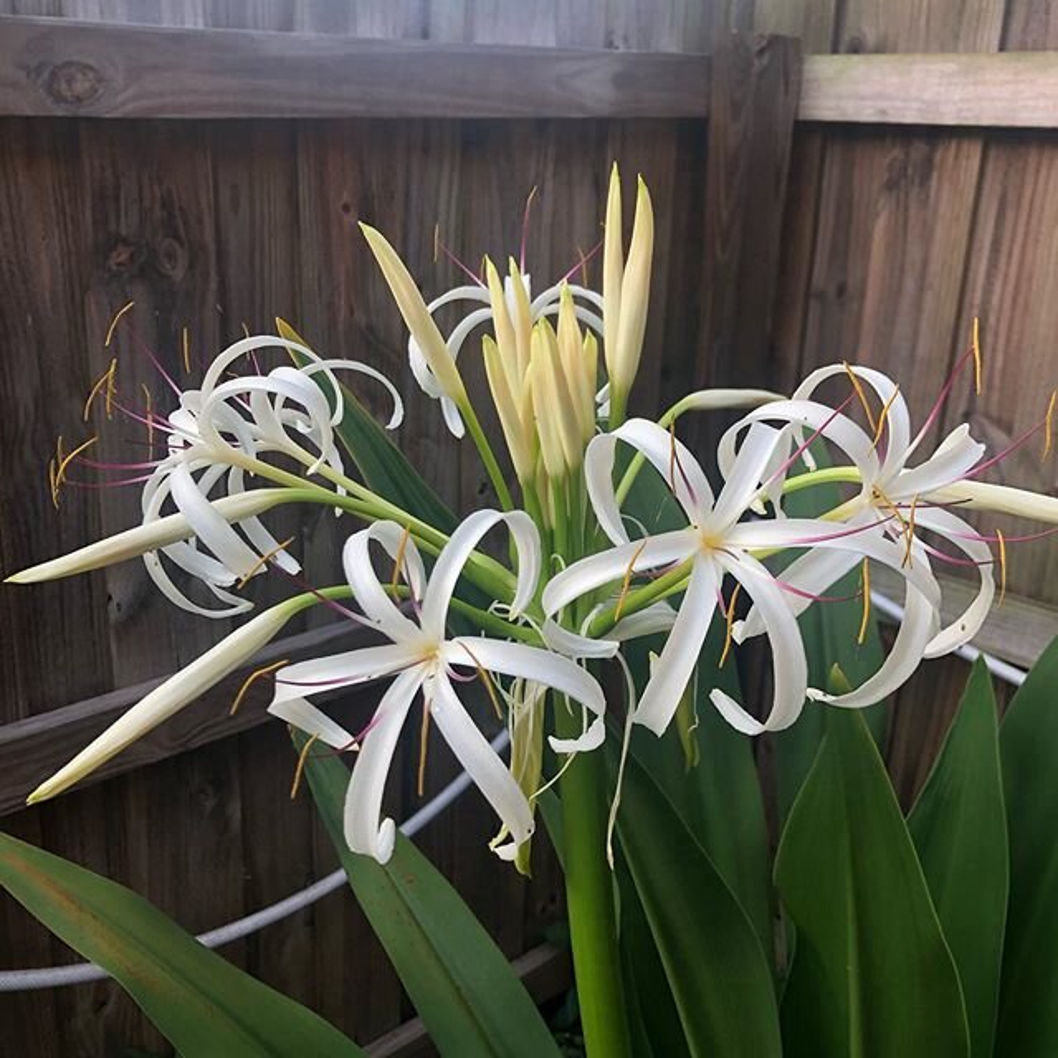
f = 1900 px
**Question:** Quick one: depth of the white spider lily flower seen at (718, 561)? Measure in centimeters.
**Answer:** 71.2

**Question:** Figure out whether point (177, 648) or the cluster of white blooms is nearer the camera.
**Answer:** cluster of white blooms

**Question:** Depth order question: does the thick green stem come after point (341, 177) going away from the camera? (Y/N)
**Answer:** N

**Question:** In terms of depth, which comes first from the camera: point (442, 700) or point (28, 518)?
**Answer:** point (442, 700)

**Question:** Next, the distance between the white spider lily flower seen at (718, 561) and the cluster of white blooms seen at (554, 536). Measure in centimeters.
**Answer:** 9.9

